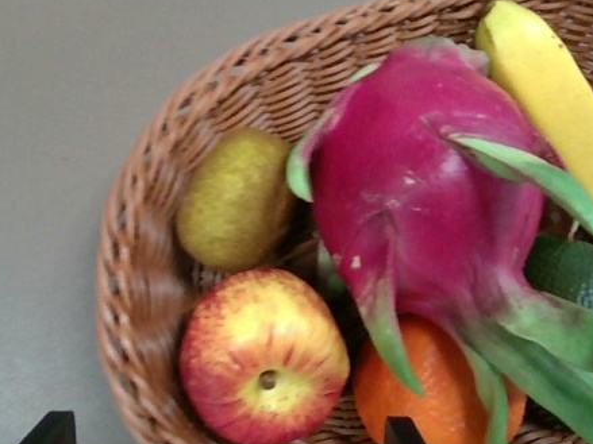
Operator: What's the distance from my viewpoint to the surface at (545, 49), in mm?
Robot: around 260 mm
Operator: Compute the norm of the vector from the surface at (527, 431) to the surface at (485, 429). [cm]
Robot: around 6.3 cm
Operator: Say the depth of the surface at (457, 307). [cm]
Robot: around 20.3 cm
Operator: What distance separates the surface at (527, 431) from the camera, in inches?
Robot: around 10.0 in
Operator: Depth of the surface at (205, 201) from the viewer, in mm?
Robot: around 222 mm
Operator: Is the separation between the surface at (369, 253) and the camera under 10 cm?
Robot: no
